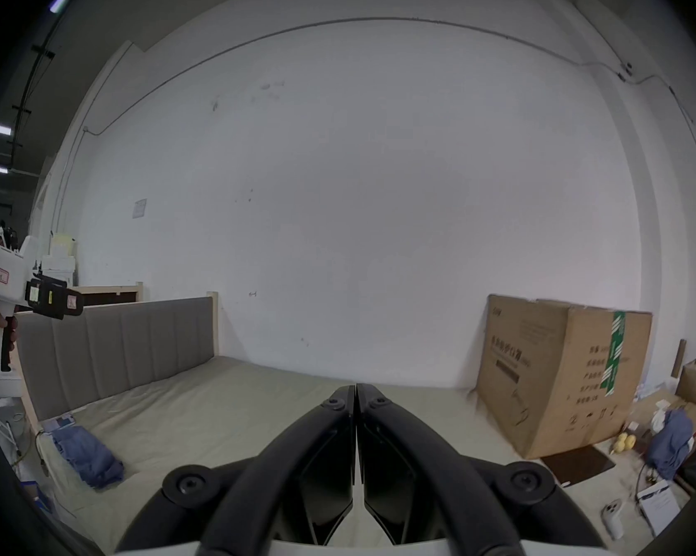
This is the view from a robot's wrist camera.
The estimated depth of pixel (204, 291) from the camera is 52.2 in.
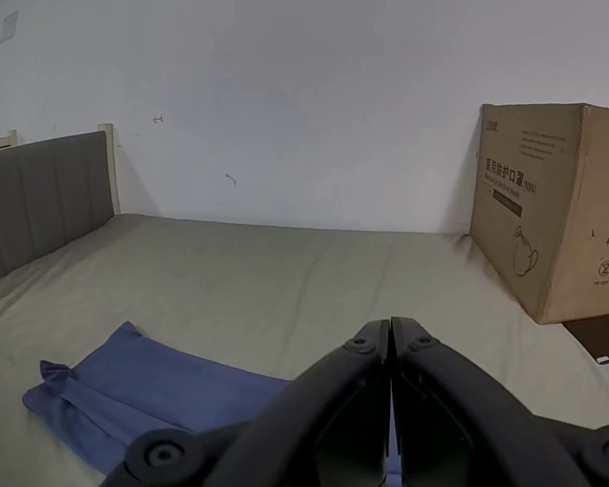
The estimated depth of pixel (228, 310) from the camera is 28.7 in.
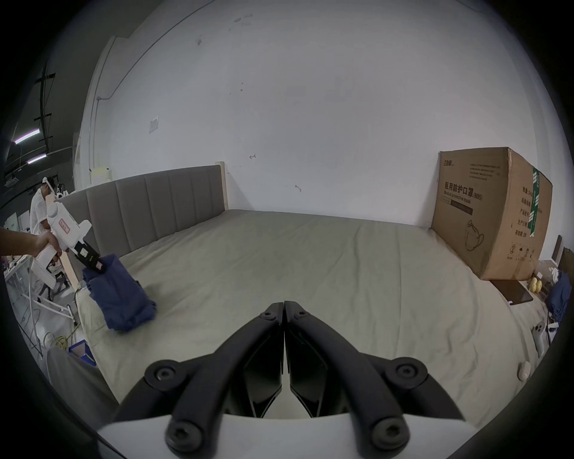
The estimated depth of pixel (262, 128) from the camera is 40.5 in.
